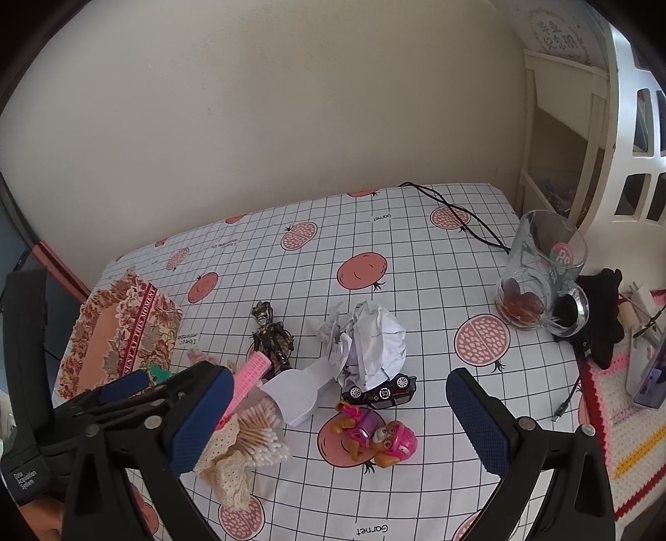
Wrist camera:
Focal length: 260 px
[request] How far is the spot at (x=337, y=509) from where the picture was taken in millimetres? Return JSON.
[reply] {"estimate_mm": 186}
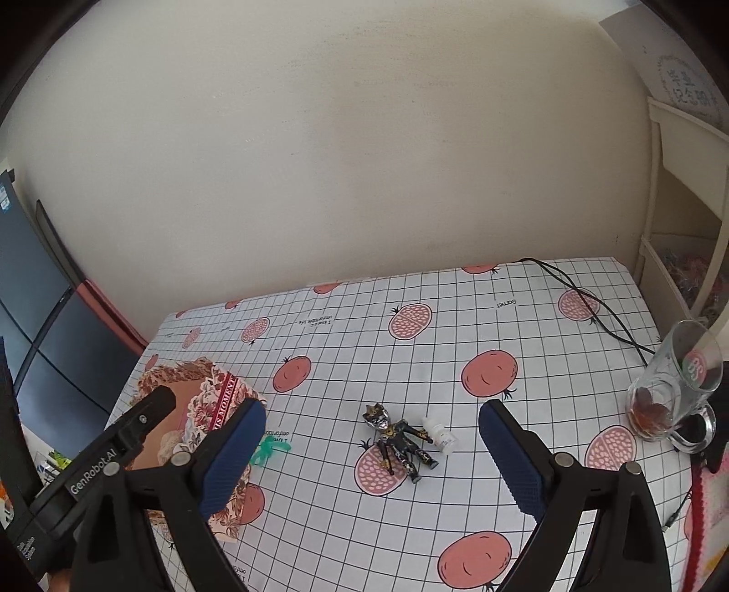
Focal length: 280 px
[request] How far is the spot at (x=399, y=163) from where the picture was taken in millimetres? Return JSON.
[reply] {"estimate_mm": 400}
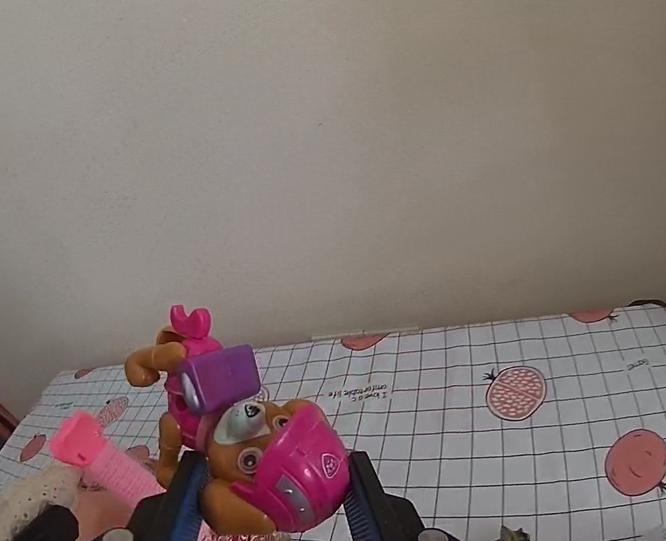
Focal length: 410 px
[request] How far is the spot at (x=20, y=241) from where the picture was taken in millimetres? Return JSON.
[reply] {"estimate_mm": 658}
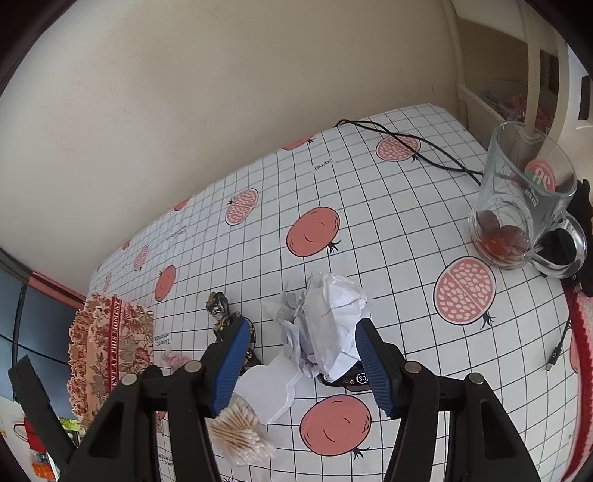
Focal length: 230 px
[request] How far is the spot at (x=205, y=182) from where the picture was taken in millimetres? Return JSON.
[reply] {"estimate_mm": 524}
